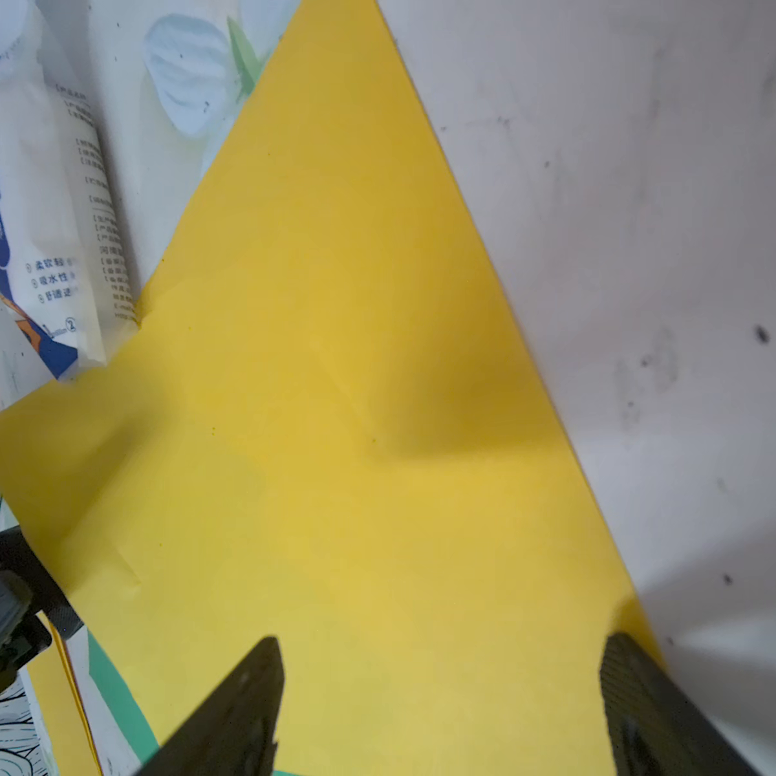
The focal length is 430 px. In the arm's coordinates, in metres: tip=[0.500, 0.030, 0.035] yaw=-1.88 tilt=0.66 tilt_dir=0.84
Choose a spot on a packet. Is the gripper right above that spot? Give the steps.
Packet: pixel (35, 202)
Going straight down, the gripper lands at: (509, 583)
Gap right in the image ≈ -0.208 m
Gap up in the image ≈ 0.109 m
Image right, in the arm's axes = (cos(yaw), sin(yaw)) = (cos(-1.88), sin(-1.88)) = (-0.304, -0.953)
Image up, in the arm's axes = (-sin(yaw), cos(yaw)) = (0.953, -0.304)
Move = gap right · image right + gap up · image up = -0.208 · (-0.304, -0.953) + 0.109 · (0.953, -0.304) = (0.167, 0.165) m
Target = tip + move = (0.500, 0.030) + (0.167, 0.165) = (0.667, 0.195) m
Distance to move = √(0.167² + 0.165²) = 0.235 m
Lined up (within 0.02 m)? 0.235 ≥ 0.02, so no
